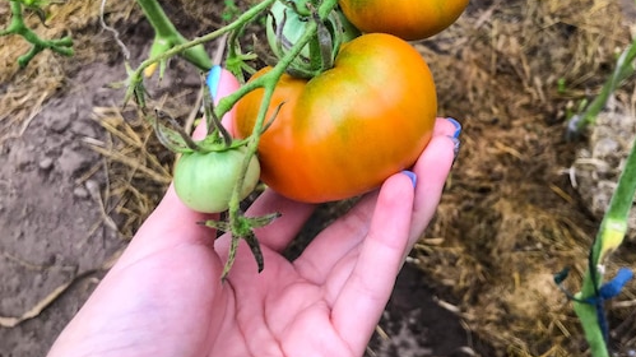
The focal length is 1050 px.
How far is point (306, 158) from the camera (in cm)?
36.5
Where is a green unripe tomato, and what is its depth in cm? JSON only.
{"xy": [213, 179], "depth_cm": 35.1}
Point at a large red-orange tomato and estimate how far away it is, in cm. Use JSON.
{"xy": [344, 123], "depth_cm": 36.5}
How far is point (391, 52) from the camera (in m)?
0.38
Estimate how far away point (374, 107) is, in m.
0.37
